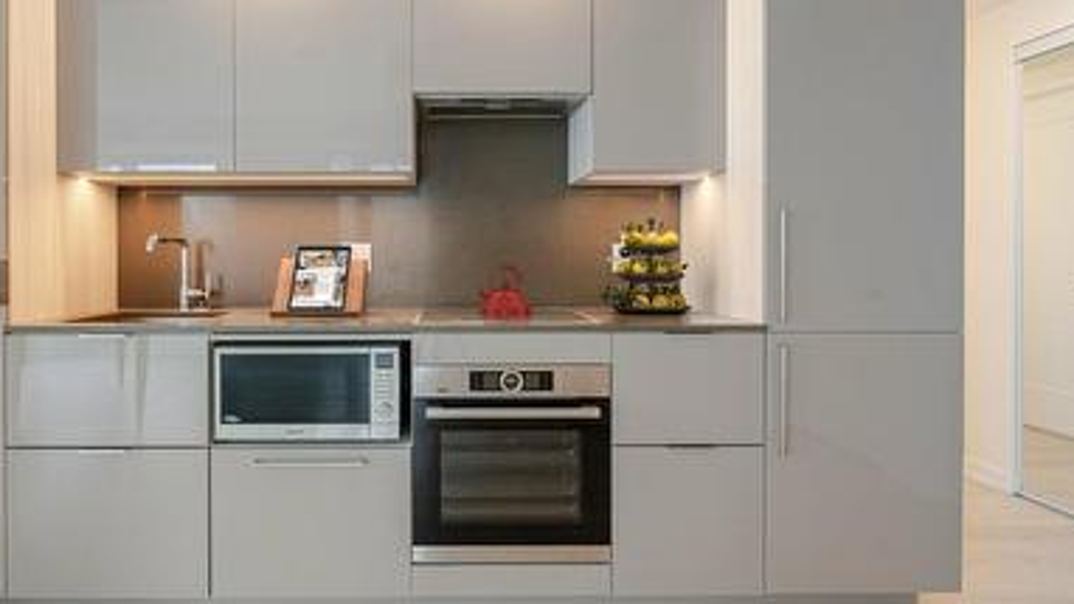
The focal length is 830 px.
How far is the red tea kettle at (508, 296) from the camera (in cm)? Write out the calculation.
Opposite edges: (506, 265), (506, 320)
Physical size ~ 19.2 cm
Size in pixels = 320 - 265 = 55 px
Depth = focal length * physical size / size in pixels = 830 * 19.2 / 55 = 289.7 cm
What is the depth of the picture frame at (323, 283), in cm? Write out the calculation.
Opposite edges: (319, 245), (319, 313)
Physical size ~ 25.2 cm
Size in pixels = 313 - 245 = 68 px
Depth = focal length * physical size / size in pixels = 830 * 25.2 / 68 = 307.6 cm
